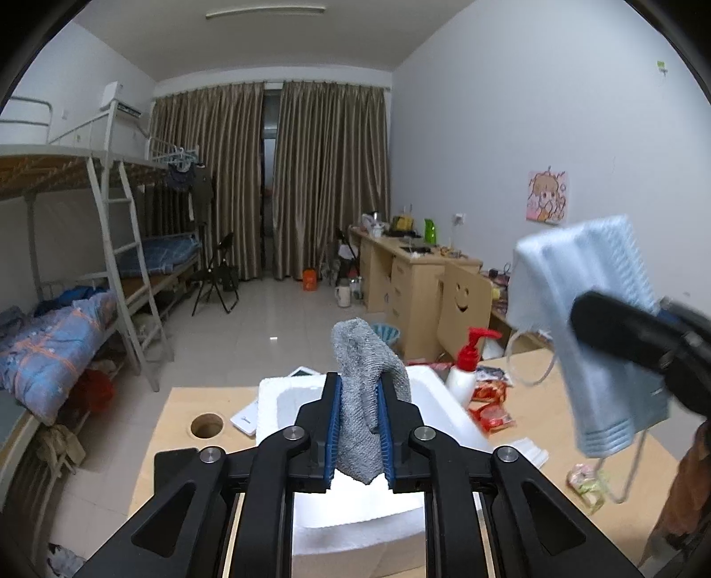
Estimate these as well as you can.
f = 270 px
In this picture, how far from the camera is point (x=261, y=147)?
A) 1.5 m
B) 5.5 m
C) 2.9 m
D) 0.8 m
C)
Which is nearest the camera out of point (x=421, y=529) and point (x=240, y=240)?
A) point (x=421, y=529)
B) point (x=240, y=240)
A)
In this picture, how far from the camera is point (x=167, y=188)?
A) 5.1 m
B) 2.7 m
B)
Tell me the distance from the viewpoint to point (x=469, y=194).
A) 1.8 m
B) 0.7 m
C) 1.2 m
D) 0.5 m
A)
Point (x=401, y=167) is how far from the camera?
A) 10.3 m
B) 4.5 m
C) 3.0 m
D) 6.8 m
C)
